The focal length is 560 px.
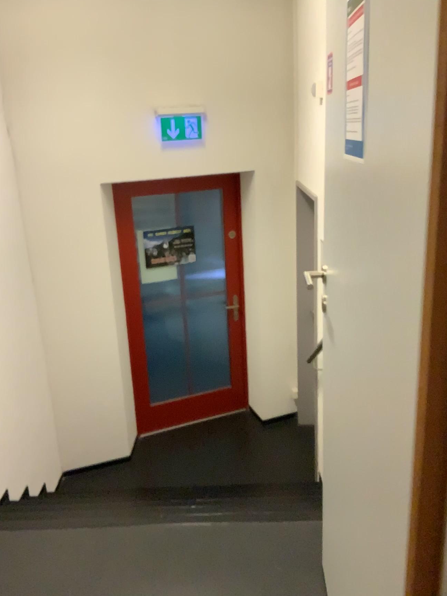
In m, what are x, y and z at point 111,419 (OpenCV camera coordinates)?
(-0.83, 0.90, 4.15)

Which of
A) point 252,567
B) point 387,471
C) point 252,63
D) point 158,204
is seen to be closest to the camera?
point 387,471

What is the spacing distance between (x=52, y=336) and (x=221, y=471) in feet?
5.11

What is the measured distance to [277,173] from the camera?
4.12m

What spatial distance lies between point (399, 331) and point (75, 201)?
3211 millimetres

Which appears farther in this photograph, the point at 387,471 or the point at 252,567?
the point at 252,567

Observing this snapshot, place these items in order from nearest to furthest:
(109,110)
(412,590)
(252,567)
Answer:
(412,590) → (252,567) → (109,110)

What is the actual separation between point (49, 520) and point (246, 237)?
8.26ft

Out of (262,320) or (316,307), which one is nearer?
(316,307)

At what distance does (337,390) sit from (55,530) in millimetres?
1388

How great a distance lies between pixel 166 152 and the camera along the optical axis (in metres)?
3.79

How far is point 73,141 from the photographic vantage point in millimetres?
3524

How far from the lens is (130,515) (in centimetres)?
238

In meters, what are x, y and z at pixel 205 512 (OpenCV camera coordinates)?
(-0.08, 0.91, 2.37)

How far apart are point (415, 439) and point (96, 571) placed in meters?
1.55

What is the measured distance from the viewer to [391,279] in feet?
2.55

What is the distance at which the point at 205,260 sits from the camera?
14.8 feet

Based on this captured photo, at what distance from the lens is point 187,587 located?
1810mm

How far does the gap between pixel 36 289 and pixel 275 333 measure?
1.84 meters

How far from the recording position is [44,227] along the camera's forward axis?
3588 millimetres

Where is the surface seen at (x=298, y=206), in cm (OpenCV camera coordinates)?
(57, -69, 421)

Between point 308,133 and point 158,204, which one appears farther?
point 158,204

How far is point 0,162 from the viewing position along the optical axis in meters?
3.13
